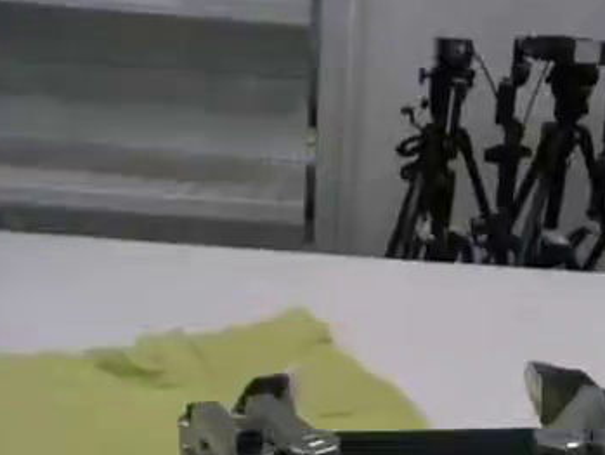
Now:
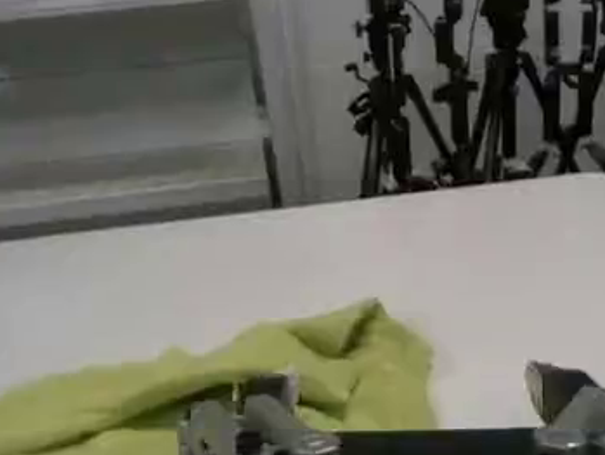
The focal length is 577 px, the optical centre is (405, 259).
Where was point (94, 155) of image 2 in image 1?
[139, 148]
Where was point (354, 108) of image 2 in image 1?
[402, 150]
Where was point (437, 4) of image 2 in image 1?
[505, 65]
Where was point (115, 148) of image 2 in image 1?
[160, 145]
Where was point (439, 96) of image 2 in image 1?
[490, 156]
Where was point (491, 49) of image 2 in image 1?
[550, 118]
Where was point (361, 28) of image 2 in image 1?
[425, 75]
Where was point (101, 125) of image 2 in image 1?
[151, 121]
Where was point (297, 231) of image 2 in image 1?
[323, 280]
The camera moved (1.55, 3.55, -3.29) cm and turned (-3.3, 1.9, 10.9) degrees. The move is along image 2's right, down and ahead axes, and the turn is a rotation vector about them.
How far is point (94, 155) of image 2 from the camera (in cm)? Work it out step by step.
In image 1: (139, 148)
Lens distortion: small
Corrected for the turn = (139, 148) rotated by (3.3, -1.9, -10.9) degrees = (93, 167)
Parallax in y = 167 - 155 = 12 px
Pixels from centre = 167 - 259 = -92 px
Depth = (focal length * move down - pixels from centre * move ahead) / parallax = (577 * 3.55 - (-92) * (-3.29)) / 12 = (2048.35 - 302.68) / 12 = 1745.67 / 12 = 145.5 cm
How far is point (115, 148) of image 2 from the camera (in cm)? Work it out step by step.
In image 1: (160, 145)
Lens distortion: small
Corrected for the turn = (160, 145) rotated by (3.3, -1.9, -10.9) degrees = (113, 160)
Parallax in y = 160 - 148 = 12 px
Pixels from centre = 160 - 259 = -99 px
Depth = (focal length * move down - pixels from centre * move ahead) / parallax = (577 * 3.55 - (-99) * (-3.29)) / 12 = (2048.35 - 325.71) / 12 = 1722.64 / 12 = 143.6 cm
